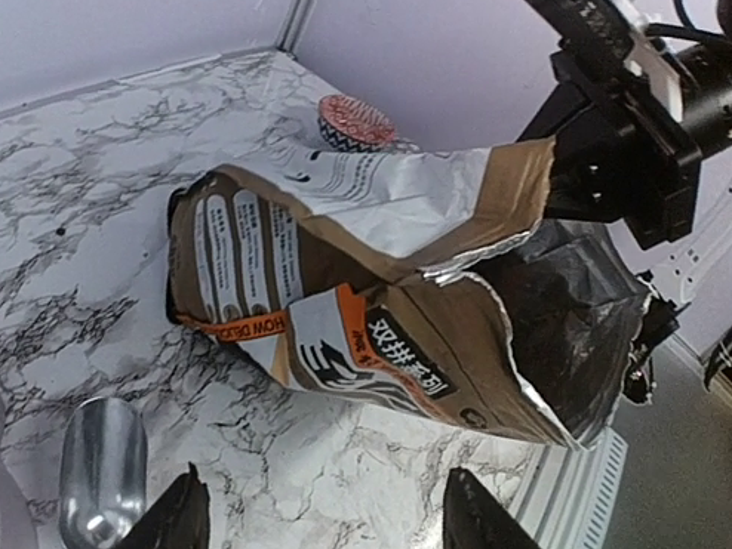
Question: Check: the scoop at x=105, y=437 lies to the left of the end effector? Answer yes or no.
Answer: yes

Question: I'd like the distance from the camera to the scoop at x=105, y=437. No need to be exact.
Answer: Looks like 29 cm.

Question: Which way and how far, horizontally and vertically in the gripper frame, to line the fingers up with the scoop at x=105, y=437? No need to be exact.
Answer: You'd move 14 cm left and 16 cm down.

